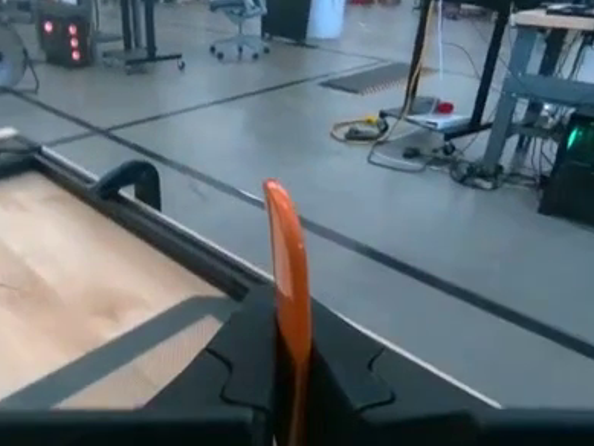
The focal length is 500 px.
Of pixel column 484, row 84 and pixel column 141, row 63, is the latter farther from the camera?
Yes
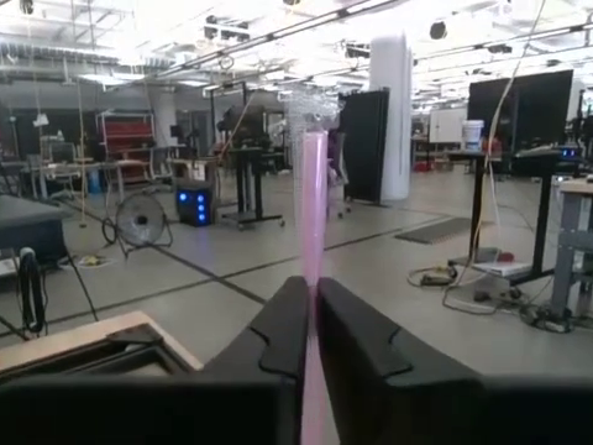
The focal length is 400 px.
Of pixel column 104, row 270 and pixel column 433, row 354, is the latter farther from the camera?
No
